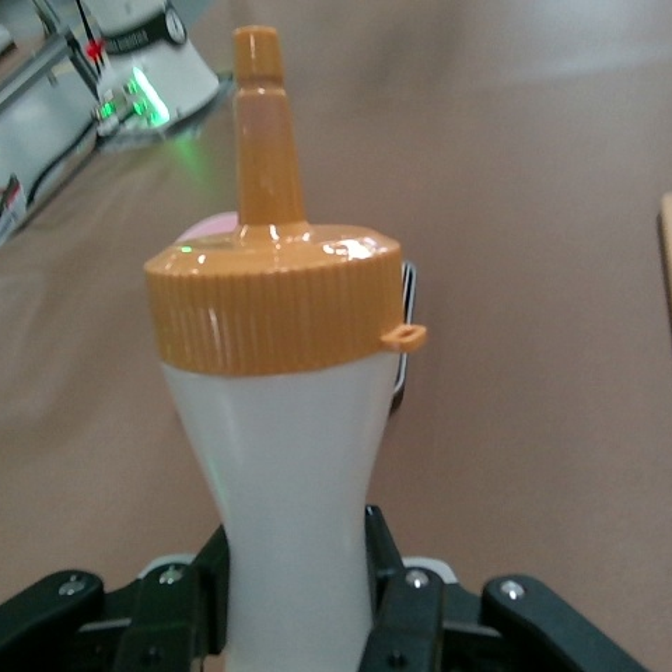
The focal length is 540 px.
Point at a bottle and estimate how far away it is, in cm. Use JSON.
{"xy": [282, 335], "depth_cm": 8.8}
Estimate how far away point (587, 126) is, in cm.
56.4
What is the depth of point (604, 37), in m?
0.664
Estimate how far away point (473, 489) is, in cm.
36.0
